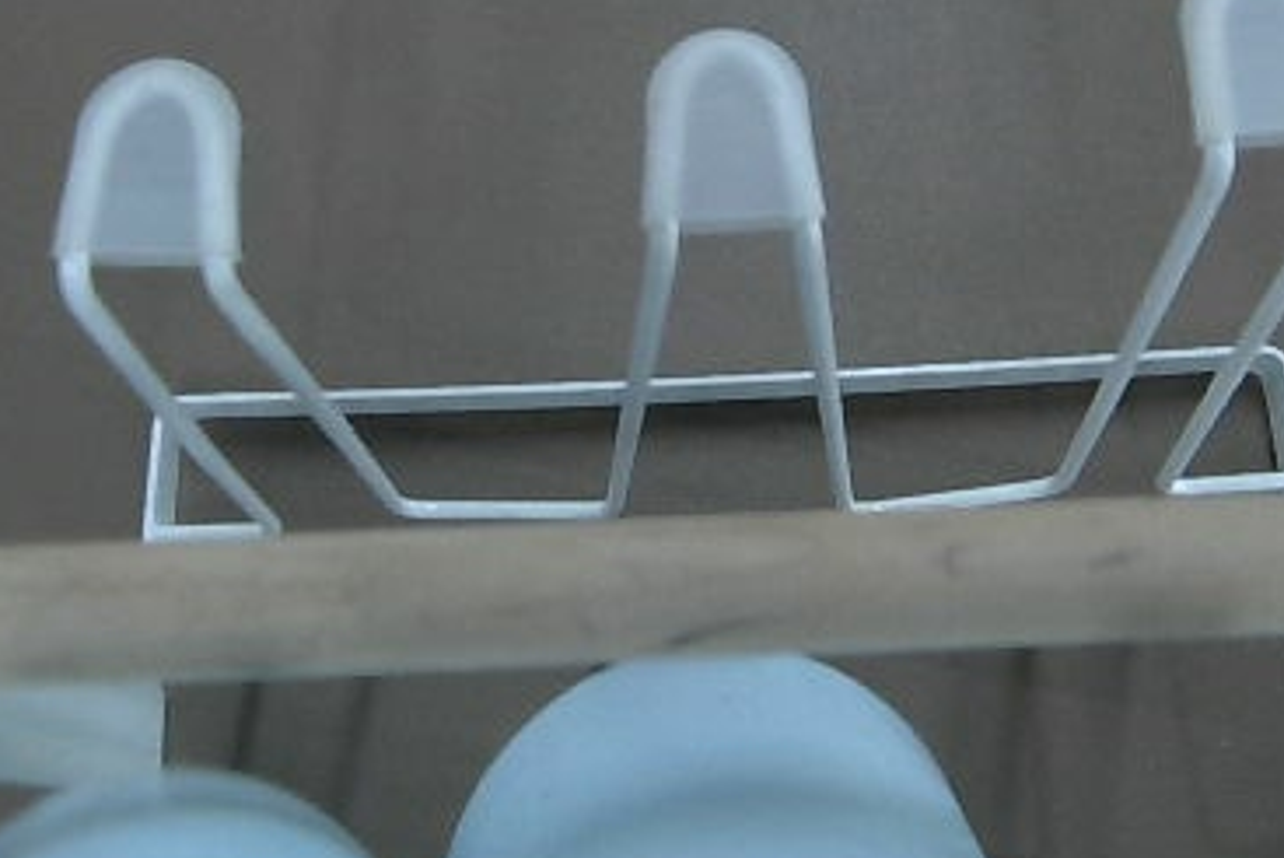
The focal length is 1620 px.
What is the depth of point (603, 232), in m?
0.349
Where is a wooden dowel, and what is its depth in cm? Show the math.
Pixel: (621, 572)
Opposite edges: (704, 519), (710, 648)
Apparent size = √((710 - 704)² + (648 - 519)²) = 129 px
True size ≈ 1.2 cm
Depth = focal length × true size / apparent size = 1620 × 1.2 / 129 = 15.1 cm
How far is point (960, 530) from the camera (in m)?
0.153
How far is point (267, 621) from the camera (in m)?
0.151
